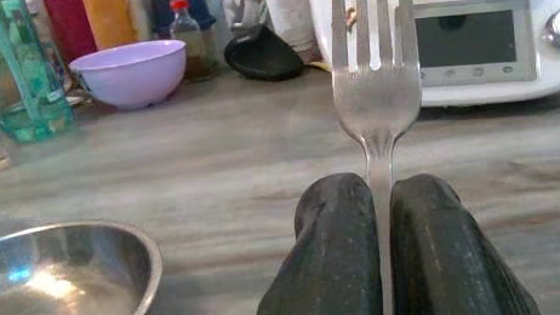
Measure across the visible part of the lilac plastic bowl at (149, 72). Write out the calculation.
True span ≈ 11.5 cm
Edge pixels: (87, 87), (185, 64)
Span in pixels = sqrt((185 - 87)^2 + (87 - 64)^2) = 101 px
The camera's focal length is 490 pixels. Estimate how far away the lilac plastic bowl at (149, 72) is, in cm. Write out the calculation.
Depth = focal length * true span / span in pixels = 490 * 11.5 / 101 = 55.8 cm
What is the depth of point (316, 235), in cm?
7.3
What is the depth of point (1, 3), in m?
0.490
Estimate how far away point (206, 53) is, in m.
0.701
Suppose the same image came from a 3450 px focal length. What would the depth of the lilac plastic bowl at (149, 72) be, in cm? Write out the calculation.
Depth = focal length * true span / span in pixels = 3450 * 11.5 / 101 = 392.8 cm
